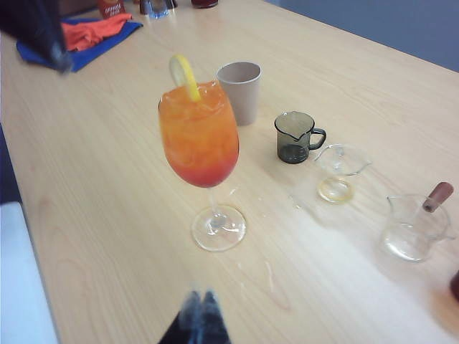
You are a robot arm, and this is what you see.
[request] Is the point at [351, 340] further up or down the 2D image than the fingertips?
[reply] down
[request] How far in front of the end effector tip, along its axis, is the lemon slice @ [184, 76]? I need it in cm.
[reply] 23.5 centimeters
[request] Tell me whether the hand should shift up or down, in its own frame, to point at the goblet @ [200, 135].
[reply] down
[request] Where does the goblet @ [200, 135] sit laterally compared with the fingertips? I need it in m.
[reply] 0.025 meters left
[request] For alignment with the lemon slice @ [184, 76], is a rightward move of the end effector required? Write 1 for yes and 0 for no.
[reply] 0
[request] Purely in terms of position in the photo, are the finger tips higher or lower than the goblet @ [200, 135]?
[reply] lower
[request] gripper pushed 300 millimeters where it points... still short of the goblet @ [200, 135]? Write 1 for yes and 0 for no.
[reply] 0
